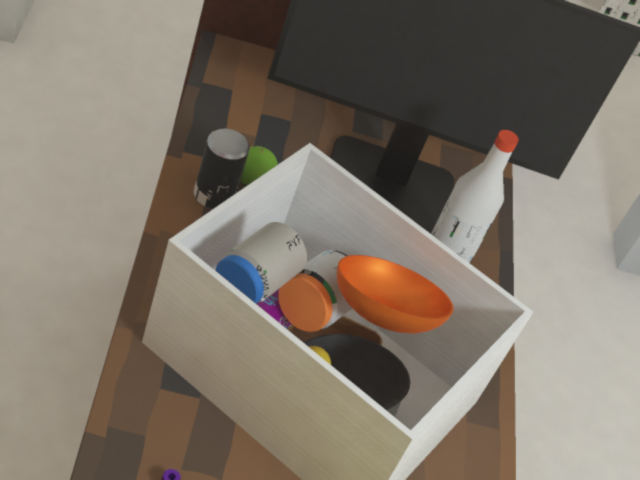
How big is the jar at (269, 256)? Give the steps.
True span ≈ 11.2 cm
Opposite edges: (234, 285), (298, 235)
Span in pixels = √((298 − 234)² + (285 − 235)²) = 81 px
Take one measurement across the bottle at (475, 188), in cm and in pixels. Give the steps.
True span ≈ 7.5 cm
Opposite edges: (458, 179), (502, 203)
Span in pixels = √((502 − 458)² + (203 − 179)²) = 50 px
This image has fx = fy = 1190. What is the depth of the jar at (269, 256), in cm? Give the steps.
Depth = focal length × true span ÷ span in pixels = 1190 × 11.2 ÷ 81 = 164.5 cm
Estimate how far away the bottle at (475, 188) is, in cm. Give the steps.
Depth = focal length × true span ÷ span in pixels = 1190 × 7.5 ÷ 50 = 178.5 cm
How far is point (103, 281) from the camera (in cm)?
263.4
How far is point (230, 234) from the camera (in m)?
1.672
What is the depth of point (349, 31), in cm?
182.8
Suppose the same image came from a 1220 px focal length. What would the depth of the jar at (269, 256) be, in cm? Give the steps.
Depth = focal length × true span ÷ span in pixels = 1220 × 11.2 ÷ 81 = 168.7 cm
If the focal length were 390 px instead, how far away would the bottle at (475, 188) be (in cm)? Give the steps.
Depth = focal length × true span ÷ span in pixels = 390 × 7.5 ÷ 50 = 58.5 cm
